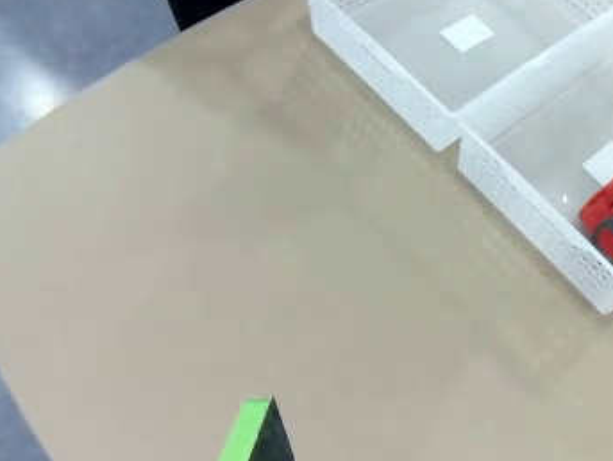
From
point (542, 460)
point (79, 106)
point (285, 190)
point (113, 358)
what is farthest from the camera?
point (79, 106)

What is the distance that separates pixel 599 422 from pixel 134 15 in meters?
1.819

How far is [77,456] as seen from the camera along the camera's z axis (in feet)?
1.552

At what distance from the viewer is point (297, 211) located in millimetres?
565

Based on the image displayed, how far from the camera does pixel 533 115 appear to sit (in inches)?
24.01

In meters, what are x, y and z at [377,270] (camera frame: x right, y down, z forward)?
(0.059, 0.034, 0.541)

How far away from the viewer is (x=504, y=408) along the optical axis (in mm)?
487

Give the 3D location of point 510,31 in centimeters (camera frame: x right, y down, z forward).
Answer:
(21.8, -21.9, 66.1)

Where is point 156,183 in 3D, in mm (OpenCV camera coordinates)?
(-137, -42, 578)

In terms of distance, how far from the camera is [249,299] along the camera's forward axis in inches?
20.89

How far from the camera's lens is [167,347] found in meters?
0.513

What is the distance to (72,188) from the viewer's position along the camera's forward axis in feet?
1.892

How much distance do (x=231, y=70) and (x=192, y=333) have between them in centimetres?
26.8

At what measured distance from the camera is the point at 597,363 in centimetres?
50.0

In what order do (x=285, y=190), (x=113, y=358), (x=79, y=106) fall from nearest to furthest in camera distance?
1. (x=113, y=358)
2. (x=285, y=190)
3. (x=79, y=106)

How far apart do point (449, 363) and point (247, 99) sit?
312mm

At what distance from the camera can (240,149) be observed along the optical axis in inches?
23.37

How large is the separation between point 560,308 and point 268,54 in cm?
37.5

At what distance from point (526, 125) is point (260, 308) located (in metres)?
0.311

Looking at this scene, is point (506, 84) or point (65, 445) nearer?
point (65, 445)

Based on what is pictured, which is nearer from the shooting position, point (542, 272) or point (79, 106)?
point (542, 272)

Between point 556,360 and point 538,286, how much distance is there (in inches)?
2.64

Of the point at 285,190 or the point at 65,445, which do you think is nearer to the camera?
the point at 65,445
